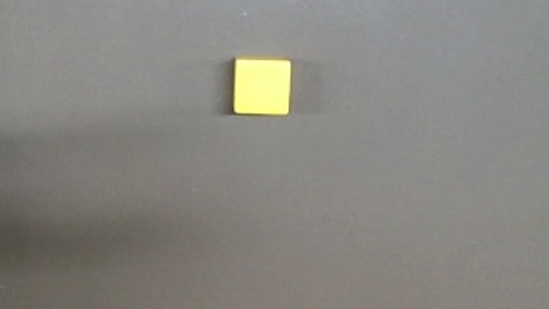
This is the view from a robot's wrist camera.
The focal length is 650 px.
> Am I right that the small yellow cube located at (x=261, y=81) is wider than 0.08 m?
No
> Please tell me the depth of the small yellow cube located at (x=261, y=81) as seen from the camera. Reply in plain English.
Along the camera's viewing axis, the small yellow cube located at (x=261, y=81) is 60.6 cm out.
